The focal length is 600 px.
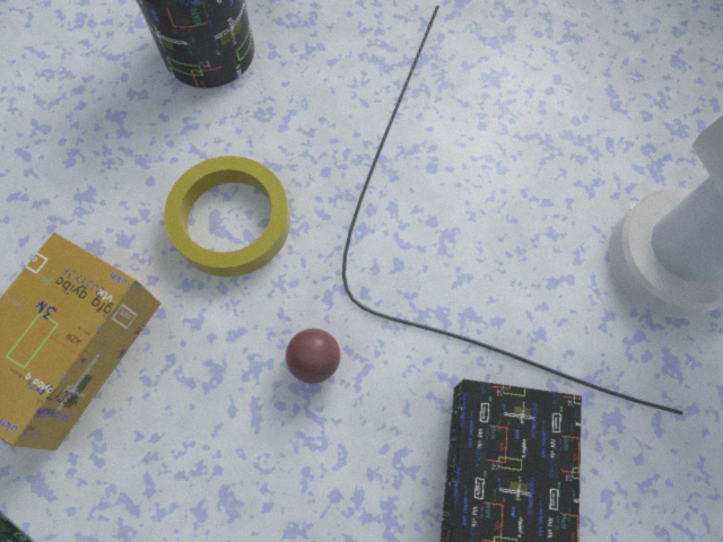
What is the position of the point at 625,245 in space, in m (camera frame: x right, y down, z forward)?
(0.216, -0.021, 0.489)

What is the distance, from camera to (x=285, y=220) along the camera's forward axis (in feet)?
1.64

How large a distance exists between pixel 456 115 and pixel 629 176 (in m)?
0.17

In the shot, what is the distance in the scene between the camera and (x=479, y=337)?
49.5 centimetres

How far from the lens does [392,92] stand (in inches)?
22.57

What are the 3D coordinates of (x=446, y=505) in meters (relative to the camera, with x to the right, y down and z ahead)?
(0.062, 0.170, 0.436)

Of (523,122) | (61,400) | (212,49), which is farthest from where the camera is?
(523,122)

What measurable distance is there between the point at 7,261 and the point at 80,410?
150mm

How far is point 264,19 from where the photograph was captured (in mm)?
599

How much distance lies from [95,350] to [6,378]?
58 millimetres

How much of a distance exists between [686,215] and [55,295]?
46.1 centimetres

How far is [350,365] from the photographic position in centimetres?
48.6

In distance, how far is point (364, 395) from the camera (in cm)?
47.8

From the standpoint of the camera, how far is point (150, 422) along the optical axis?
1.539 feet

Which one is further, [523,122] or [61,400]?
[523,122]

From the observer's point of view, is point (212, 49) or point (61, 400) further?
point (212, 49)

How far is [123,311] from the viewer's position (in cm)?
44.8
